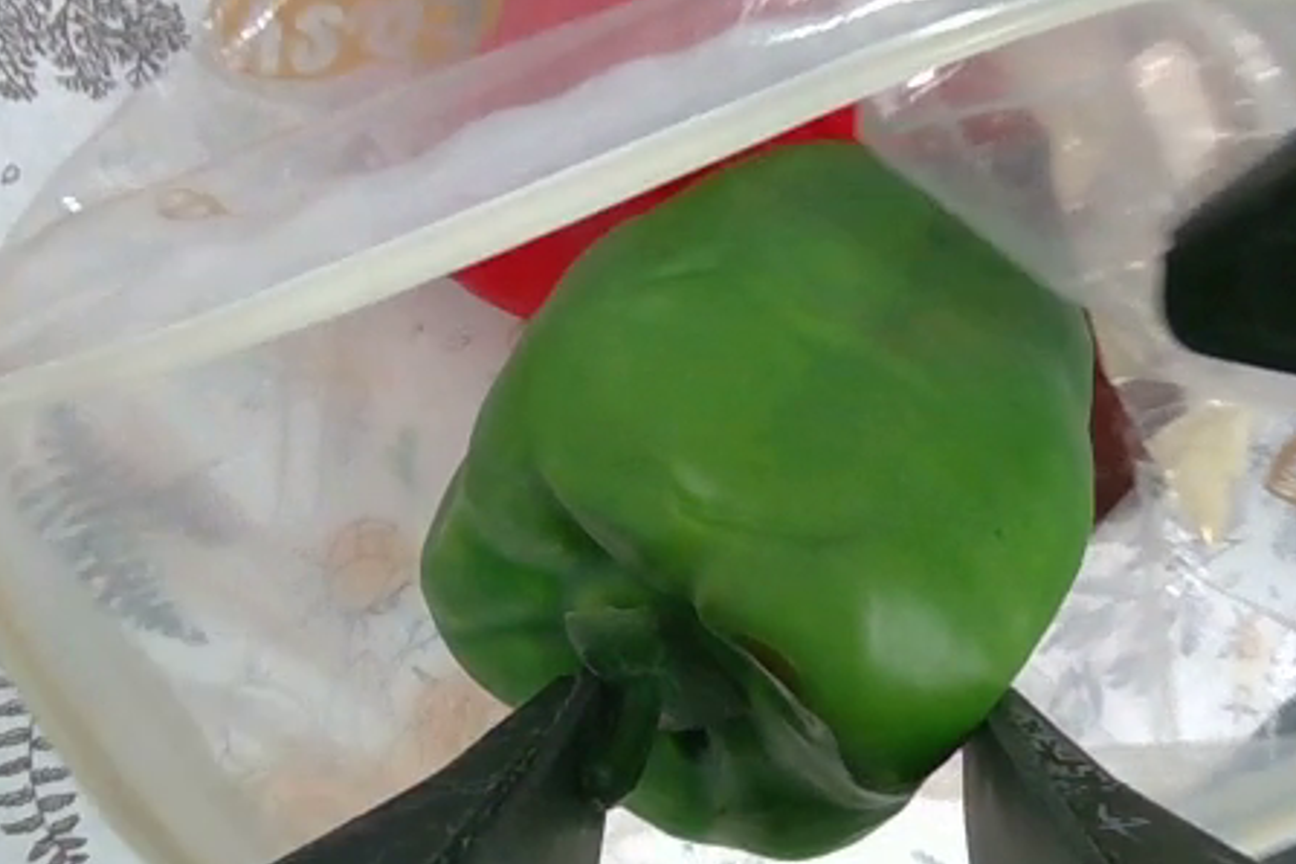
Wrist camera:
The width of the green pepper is 6.1 centimetres.
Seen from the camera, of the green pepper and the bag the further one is the bag.
